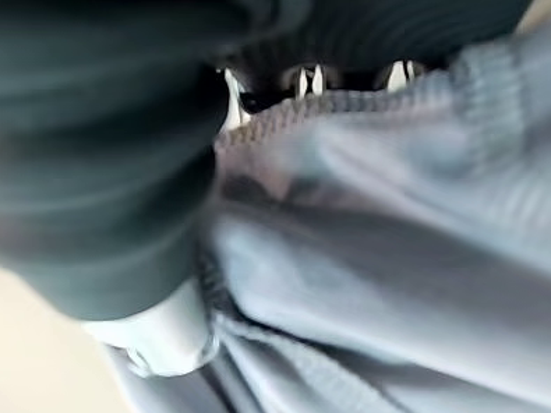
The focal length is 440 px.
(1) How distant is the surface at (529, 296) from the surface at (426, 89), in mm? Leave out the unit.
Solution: 42
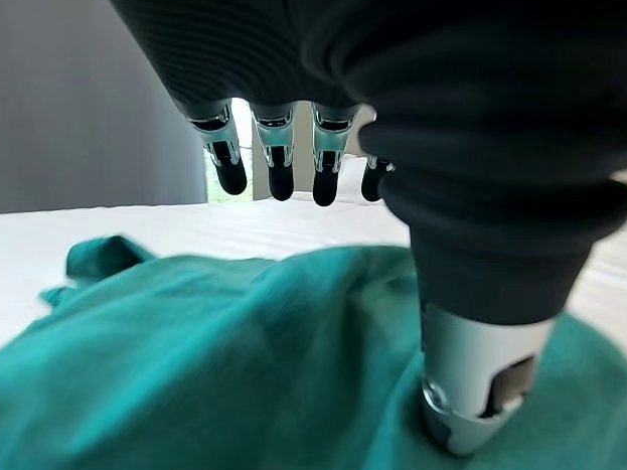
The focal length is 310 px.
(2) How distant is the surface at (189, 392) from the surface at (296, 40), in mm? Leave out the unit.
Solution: 110
